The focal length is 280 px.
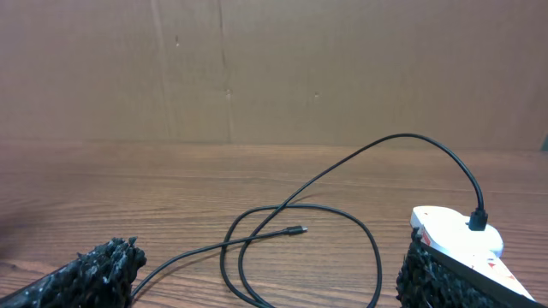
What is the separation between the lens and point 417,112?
22.58 inches

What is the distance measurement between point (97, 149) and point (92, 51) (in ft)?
0.721

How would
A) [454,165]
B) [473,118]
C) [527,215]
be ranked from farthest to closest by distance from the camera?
[473,118] > [454,165] > [527,215]

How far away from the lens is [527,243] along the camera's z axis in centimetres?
34.0

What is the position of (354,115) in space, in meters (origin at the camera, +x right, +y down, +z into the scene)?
(0.176, -0.079, 0.593)

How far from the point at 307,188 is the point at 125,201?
0.301m

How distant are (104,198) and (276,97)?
0.375 m

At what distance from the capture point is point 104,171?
54.9 cm

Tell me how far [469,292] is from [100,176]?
595mm

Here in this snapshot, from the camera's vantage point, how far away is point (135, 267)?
0.095 meters

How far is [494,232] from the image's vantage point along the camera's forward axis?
27.7 centimetres

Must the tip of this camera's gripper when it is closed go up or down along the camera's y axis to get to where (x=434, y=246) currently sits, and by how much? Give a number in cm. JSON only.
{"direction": "down", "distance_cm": 6.2}

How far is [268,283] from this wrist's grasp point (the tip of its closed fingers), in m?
0.231

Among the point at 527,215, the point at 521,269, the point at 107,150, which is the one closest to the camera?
the point at 521,269

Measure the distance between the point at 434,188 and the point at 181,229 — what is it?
0.403 meters

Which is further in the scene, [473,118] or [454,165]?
[473,118]

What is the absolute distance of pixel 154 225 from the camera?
39.4 cm

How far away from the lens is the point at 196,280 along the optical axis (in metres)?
0.307

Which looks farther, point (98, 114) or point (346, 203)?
point (98, 114)

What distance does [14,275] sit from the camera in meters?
0.322

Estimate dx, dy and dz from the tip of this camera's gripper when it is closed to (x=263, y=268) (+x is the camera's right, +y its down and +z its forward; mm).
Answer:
(-9, 98, 225)

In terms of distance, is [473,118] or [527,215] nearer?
[527,215]

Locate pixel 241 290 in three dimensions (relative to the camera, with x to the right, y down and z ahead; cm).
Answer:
(-3.2, 14.6, 29.3)

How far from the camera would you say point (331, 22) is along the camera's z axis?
0.529m

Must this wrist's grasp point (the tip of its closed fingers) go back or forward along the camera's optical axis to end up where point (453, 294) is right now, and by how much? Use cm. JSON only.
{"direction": "back", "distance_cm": 2.4}

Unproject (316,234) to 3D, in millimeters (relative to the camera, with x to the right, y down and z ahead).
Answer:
(59, 108, 367)

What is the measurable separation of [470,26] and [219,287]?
59.8cm
